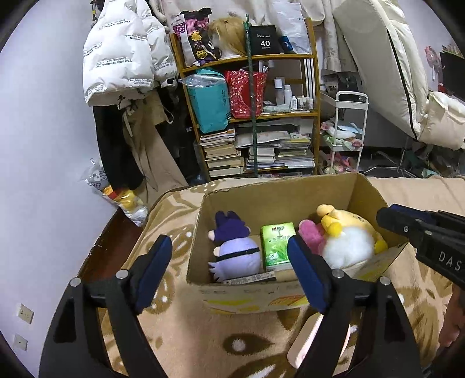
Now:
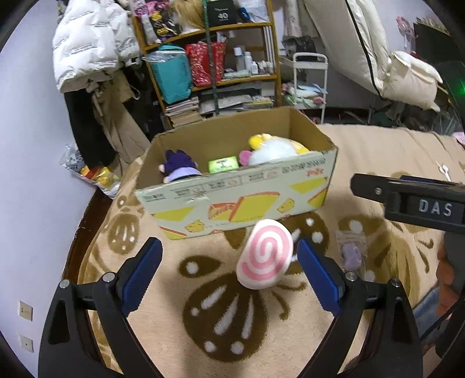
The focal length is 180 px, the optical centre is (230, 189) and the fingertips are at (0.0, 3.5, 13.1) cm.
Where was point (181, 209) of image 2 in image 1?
[240, 300]
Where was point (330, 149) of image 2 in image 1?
[404, 243]
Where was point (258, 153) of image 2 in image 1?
[337, 245]
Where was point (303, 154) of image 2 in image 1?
[384, 252]
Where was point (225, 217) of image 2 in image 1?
[285, 303]
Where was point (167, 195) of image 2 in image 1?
[230, 292]
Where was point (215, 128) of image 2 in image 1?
[274, 191]
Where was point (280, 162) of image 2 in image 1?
[362, 263]
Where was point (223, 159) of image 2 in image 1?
[280, 226]
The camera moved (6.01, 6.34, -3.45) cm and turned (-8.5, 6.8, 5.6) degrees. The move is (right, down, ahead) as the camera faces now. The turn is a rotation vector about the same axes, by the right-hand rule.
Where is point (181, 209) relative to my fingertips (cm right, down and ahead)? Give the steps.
In image 1: (240, 300)
Lens distortion: too large to triangulate
Depth by eye ≈ 20.7 cm
Right of the camera ≈ -5.8 cm
Down from the camera ≈ 2.3 cm
From the fingertips = (right, down, depth) - fingertips = (-5.8, 2.3, 20.7) - (0.0, 3.5, 13.1) = (-5.8, -1.2, 7.6) cm
Between the fingers? no
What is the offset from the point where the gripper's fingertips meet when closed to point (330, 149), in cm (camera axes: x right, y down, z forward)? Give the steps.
In image 1: (404, 243)
Lens distortion: too large to triangulate
Depth by eye ≈ 17.5 cm
Right of the camera ≈ 11.3 cm
Down from the camera ≈ -4.4 cm
From the fingertips = (right, down, depth) - fingertips = (11.3, -4.4, 17.5) - (0.0, 3.5, 13.1) = (11.3, -7.9, 4.4) cm
Between the fingers? no
